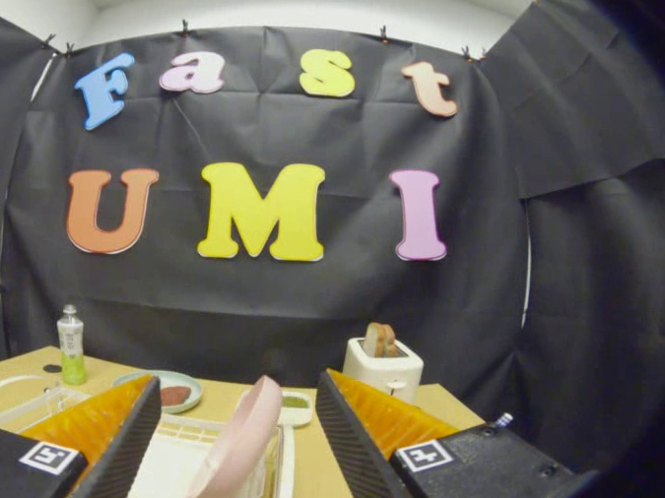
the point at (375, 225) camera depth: 0.920 m
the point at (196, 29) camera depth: 0.876 m
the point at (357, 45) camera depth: 1.004 m
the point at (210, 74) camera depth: 0.857 m
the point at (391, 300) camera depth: 0.913 m
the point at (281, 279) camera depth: 0.853 m
